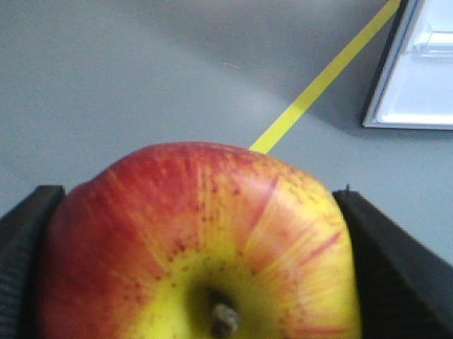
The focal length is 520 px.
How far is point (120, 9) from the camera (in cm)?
217.1
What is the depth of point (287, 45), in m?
2.010
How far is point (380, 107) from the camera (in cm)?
155.6
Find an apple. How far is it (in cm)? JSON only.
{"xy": [203, 253], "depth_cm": 8.6}
